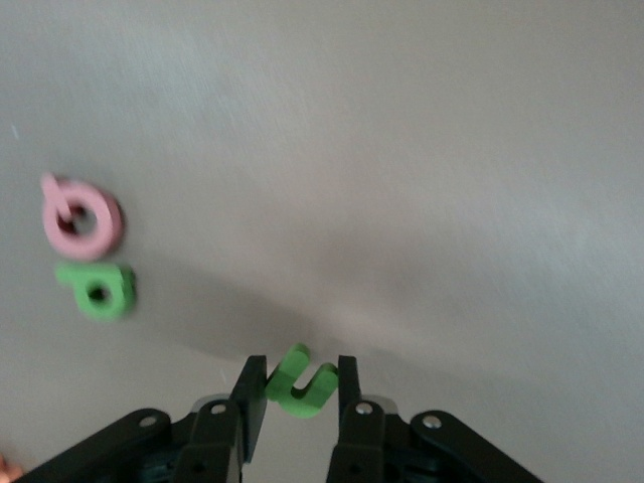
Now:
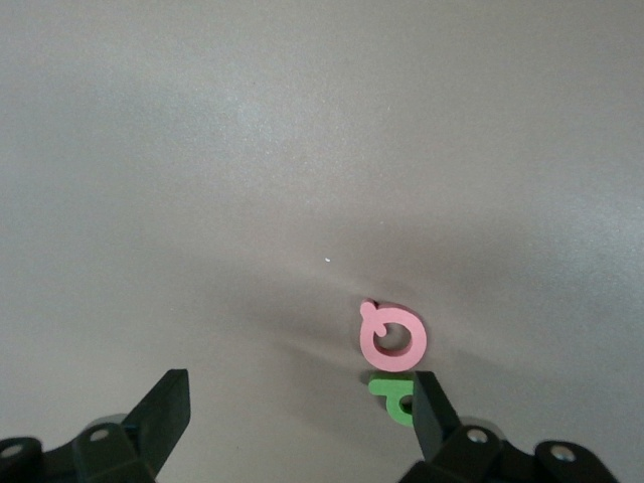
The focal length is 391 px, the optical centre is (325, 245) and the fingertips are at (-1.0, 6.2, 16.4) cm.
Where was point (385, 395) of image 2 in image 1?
[72, 284]
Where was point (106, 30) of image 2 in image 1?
out of view
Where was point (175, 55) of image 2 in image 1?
out of view
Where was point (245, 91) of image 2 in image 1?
out of view
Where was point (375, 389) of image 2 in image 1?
[63, 277]
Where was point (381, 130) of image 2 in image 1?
out of view
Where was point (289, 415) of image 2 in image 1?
out of view
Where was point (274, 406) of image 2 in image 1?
out of view
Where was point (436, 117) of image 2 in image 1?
out of view
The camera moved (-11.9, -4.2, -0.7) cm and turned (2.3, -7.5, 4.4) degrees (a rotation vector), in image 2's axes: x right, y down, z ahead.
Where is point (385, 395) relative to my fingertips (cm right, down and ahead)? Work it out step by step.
Match in image 1: (72, 284)
Lens distortion: small
Corrected for the turn = (72, 284) rotated by (-2.3, 7.5, -4.4) degrees = (142, 313)
Shift in x = 142 - 385 = -243 px
Pixels from centre = 142 - 325 = -183 px
Depth = (focal length × move right - pixels from centre × move ahead) / shift = (391 × (-11.9) - (-183) × (-0.7)) / (-243) = (-4652.9 - 128.1) / (-243) = -4781 / (-243) = 19.7 cm
Right of the camera = (x - centre x) × depth / focal length = (385 - 325) × 19.7 / 391 = 3.0 cm
Down from the camera = (y - centre y) × depth / focal length = (395 - 245) × 19.7 / 391 = 7.6 cm
From the fingertips = (right, down, depth) - fingertips = (3.0, 7.6, 19.7) - (-1.0, 6.2, 16.4) = (4.0, 1.4, 3.3) cm
Between the fingers? no
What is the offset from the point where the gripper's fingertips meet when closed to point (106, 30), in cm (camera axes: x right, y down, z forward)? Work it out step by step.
Match in image 1: out of view, so can't triangulate
Depth ≈ 19.9 cm
Right of the camera ≈ -11.3 cm
Down from the camera ≈ -11.1 cm
From the fingertips = (right, down, depth) - fingertips = (-11.3, -11.1, 19.9) - (-1.0, 6.2, 16.4) = (-10.3, -17.3, 3.5) cm
Between the fingers? no
